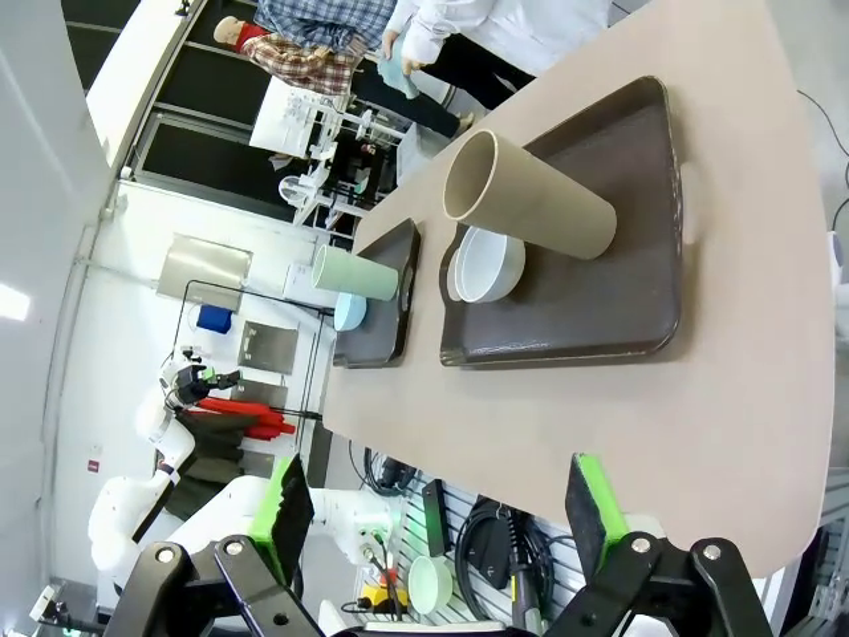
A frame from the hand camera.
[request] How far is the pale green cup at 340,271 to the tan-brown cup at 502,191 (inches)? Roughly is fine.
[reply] 22 inches
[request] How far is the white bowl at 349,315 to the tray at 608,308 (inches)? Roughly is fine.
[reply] 27 inches
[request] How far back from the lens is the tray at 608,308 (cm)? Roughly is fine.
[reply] That's 44 centimeters.
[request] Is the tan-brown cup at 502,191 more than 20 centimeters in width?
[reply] no
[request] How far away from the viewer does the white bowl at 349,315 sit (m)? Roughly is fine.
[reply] Roughly 1.04 meters.
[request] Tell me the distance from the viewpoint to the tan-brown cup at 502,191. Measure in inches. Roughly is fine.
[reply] Roughly 15 inches.
